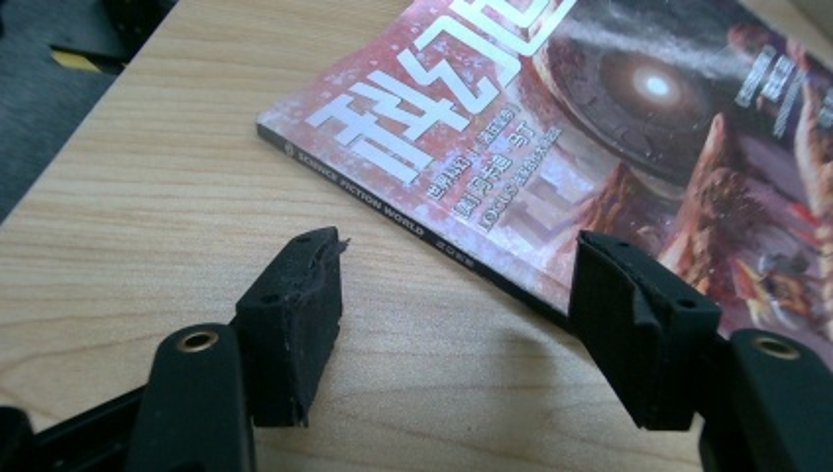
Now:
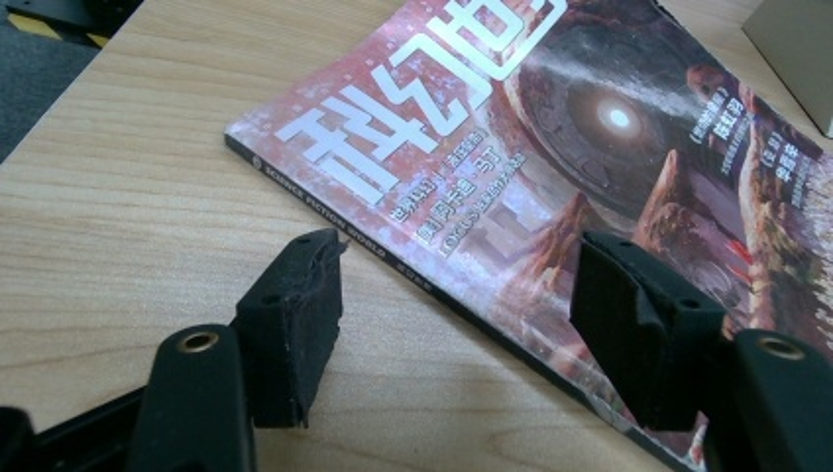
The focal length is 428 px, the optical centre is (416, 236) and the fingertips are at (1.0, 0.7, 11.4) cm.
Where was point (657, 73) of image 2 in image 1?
[694, 37]
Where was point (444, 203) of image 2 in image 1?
[481, 179]
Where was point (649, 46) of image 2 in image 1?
[684, 9]
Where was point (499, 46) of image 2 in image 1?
[525, 22]
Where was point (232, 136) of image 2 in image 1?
[264, 125]
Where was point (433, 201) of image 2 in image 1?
[469, 177]
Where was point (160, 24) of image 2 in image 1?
[189, 28]
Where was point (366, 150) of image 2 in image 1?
[397, 131]
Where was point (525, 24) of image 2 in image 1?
out of view
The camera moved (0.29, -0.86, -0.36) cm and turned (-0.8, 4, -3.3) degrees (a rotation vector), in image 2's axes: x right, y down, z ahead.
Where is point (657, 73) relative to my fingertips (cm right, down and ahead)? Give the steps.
Same point in image 1: (694, 37)
Lens distortion: small
Corrected for the turn = (694, 37) rotated by (0.8, -4, 3.3) degrees = (665, 53)
Shift in y = 53 − 73 = -20 px
Pixels from centre = 53 − 236 = -183 px
Depth = (focal length × move down − pixels from centre × move ahead) / shift = (428 × (-0.86) − (-183) × (-0.36)) / (-20) = (-368.08 − 65.88) / (-20) = -433.96 / (-20) = 21.7 cm
Right of the camera ≈ 12.3 cm
Down from the camera ≈ -8.4 cm
Offset = (right, down, depth) − fingertips = (12.3, -8.4, 21.7) − (1.0, 0.7, 11.4) = (11.3, -9.1, 10.3) cm
Between the fingers? no
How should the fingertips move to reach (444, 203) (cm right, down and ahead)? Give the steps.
Same point in image 1: (481, 179)
Lens distortion: small
Corrected for the turn = (481, 179) rotated by (0.8, -4, 3.3) degrees = (454, 176)
Shift in y = 176 − 203 = -27 px
Pixels from centre = 176 − 236 = -60 px
Depth = (focal length × move down − pixels from centre × move ahead) / shift = (428 × (-0.86) − (-60) × (-0.36)) / (-27) = (-368.08 − 21.6) / (-27) = -389.68 / (-27) = 14.4 cm
Right of the camera = (x − centre x) × depth / focal length = (444 − 416) × 14.4 / 428 = 0.9 cm
Down from the camera = (y − centre y) × depth / focal length = (203 − 236) × 14.4 / 428 = -1.1 cm
Offset = (right, down, depth) − fingertips = (0.9, -1.1, 14.4) − (1.0, 0.7, 11.4) = (-0.1, -1.8, 3.0) cm
Between the fingers? no
